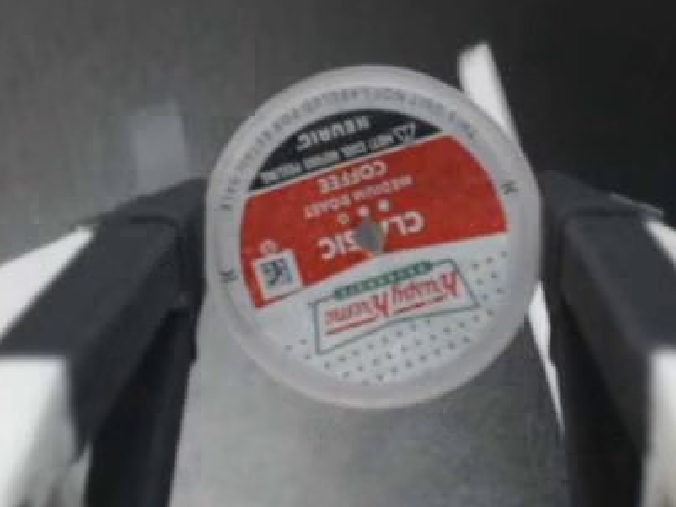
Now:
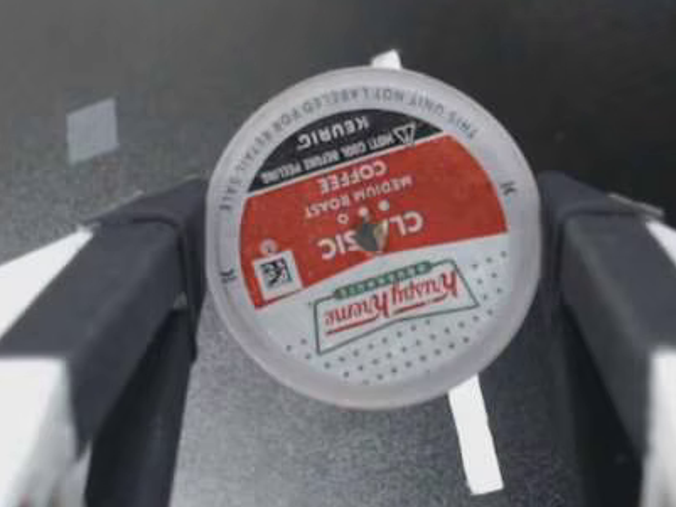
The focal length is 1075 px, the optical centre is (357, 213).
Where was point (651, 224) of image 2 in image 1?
on the gripper
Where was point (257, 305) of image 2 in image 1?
moved
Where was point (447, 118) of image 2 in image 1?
moved
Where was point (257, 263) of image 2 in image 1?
moved
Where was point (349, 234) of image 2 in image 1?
moved
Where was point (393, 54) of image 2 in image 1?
[484, 54]
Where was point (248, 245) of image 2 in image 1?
moved
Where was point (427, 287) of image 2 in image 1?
moved
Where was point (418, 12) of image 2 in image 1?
[509, 3]
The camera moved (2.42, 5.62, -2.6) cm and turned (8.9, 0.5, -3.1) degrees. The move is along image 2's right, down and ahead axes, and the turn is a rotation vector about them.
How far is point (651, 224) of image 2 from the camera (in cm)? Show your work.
In image 1: it moves with the camera, so can't triangulate
Estimated depth: about 9.9 cm
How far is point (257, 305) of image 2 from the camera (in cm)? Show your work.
In image 1: it moved, so can't triangulate
Estimated depth: about 12.2 cm
